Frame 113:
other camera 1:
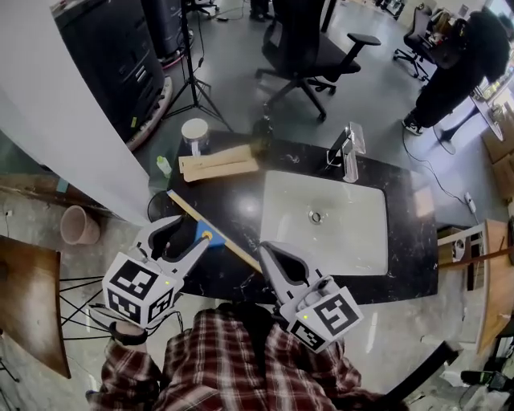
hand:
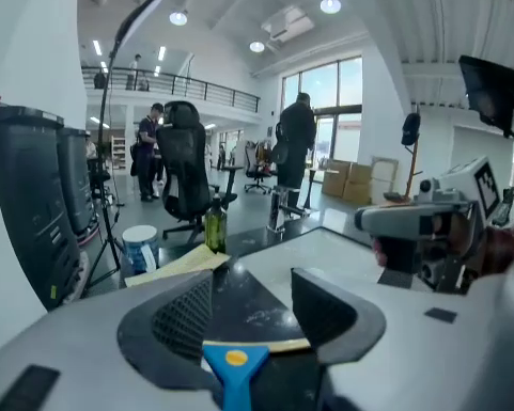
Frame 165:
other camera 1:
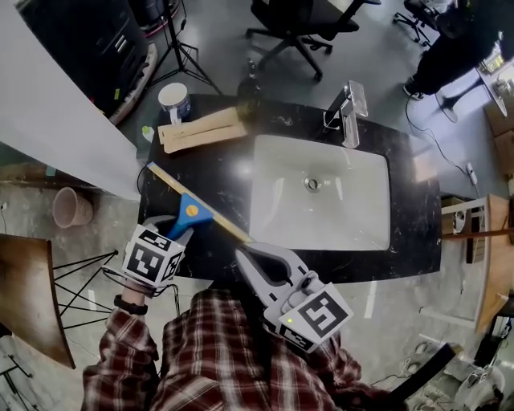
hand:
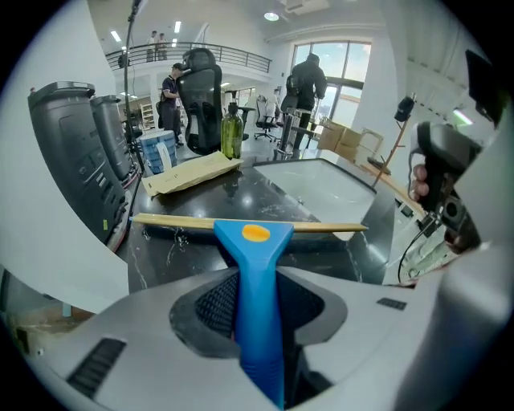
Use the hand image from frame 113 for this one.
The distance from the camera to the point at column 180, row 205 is 1.10m.
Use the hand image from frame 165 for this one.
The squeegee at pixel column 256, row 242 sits 0.12m from the camera.
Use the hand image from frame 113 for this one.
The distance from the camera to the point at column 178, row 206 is 1.11m.
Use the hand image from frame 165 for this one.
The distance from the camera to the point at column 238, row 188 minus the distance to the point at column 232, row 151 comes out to -0.08m.
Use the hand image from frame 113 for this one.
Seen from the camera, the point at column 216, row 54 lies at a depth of 4.46m.
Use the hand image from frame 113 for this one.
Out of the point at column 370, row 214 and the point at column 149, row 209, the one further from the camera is the point at column 149, row 209.
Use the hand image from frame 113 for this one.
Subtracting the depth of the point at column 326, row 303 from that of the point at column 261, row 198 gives 3.14m.
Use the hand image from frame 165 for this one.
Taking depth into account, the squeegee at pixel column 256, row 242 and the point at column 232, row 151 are 0.28m apart.
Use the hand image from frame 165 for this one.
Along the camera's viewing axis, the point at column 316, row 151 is 0.62m out.
